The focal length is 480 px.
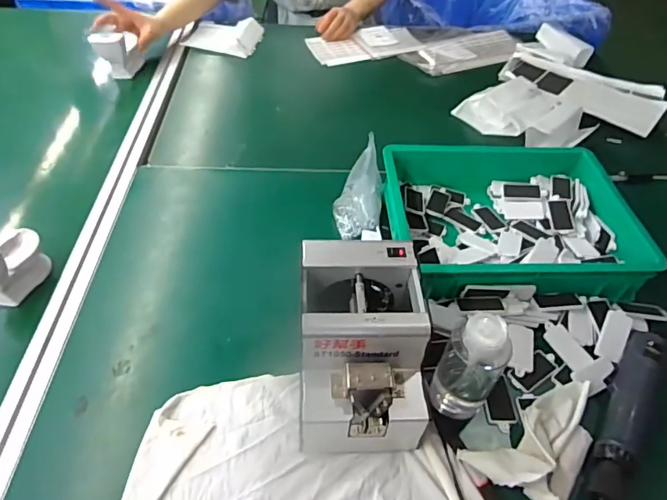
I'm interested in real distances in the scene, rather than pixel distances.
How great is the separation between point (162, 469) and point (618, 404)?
493 millimetres

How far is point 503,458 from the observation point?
491 millimetres

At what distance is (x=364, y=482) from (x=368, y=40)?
0.988m

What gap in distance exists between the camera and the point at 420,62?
1.082 meters

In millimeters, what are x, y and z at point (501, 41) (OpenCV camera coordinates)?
(410, -510, 1165)

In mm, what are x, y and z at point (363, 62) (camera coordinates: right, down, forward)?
(67, -425, 1079)

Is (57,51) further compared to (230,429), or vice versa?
(57,51)

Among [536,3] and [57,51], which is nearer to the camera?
[536,3]

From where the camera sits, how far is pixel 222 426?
1.714 feet

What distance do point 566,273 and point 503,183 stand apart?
229 mm

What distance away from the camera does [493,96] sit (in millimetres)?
917

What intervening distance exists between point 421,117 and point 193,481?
79.5 cm

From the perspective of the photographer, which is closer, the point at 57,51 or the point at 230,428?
the point at 230,428

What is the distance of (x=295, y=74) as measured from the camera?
1.038 metres

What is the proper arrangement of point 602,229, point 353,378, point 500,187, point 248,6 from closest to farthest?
1. point 353,378
2. point 602,229
3. point 500,187
4. point 248,6

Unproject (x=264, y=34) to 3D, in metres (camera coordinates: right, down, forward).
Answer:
(-0.163, -0.512, 1.135)

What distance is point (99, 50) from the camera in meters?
0.920

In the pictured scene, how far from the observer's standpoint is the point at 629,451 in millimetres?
482

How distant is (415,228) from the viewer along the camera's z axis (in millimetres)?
720

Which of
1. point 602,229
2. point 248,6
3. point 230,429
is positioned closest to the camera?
point 230,429

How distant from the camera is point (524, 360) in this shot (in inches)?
22.91

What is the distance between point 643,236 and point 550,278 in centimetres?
15.0

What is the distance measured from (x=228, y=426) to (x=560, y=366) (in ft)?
1.307
